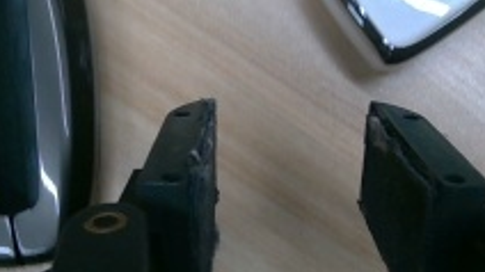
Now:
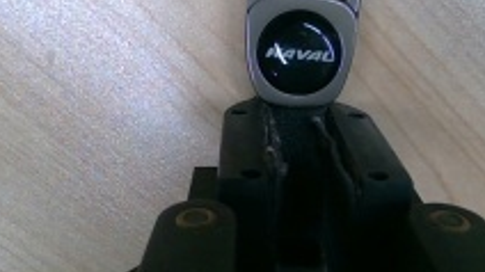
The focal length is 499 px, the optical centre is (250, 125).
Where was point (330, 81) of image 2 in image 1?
moved
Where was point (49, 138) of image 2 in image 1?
out of view
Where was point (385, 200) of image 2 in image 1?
on the gripper
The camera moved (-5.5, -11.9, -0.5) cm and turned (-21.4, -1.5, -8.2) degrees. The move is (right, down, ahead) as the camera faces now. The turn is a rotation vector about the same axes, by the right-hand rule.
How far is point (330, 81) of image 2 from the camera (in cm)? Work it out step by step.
Match in image 1: it moved, so can't triangulate
Depth ≈ 8.1 cm
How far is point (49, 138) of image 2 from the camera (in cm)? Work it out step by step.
Match in image 1: out of view, so can't triangulate
Depth ≈ 10.8 cm
